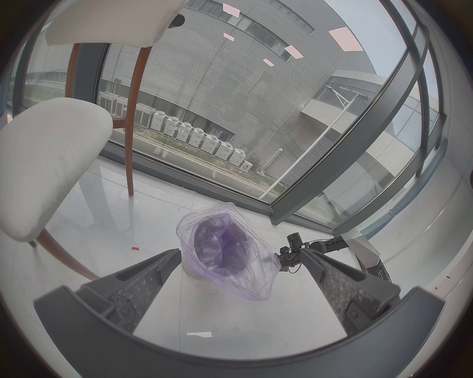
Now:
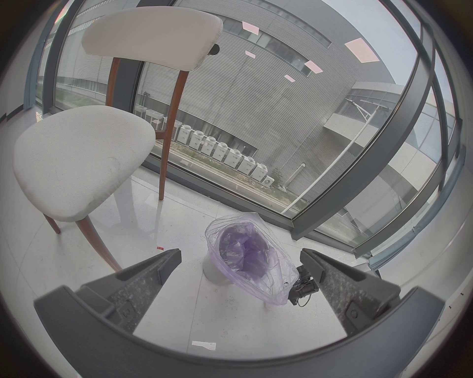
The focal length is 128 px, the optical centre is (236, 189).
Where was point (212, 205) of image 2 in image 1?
[189, 196]
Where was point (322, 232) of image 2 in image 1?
[301, 215]
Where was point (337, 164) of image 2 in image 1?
[314, 149]
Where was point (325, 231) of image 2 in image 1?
[304, 214]
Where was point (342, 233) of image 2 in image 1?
[320, 214]
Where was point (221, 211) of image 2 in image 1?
[199, 201]
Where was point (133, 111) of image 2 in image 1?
[97, 99]
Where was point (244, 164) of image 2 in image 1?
[221, 149]
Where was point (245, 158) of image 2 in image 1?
[222, 143]
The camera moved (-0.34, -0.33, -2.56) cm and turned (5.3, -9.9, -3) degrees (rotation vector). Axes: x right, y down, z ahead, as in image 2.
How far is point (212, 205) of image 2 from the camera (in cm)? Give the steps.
In image 1: (189, 196)
Lens distortion: small
Corrected for the turn = (189, 196) rotated by (-5.3, 9.9, 3) degrees = (212, 206)
Parallax in y = 206 - 205 = 1 px, too small to triangulate
Depth ≈ 80.2 cm
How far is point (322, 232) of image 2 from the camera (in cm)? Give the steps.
In image 1: (301, 215)
Lens distortion: too large to triangulate
Depth ≈ 111.9 cm
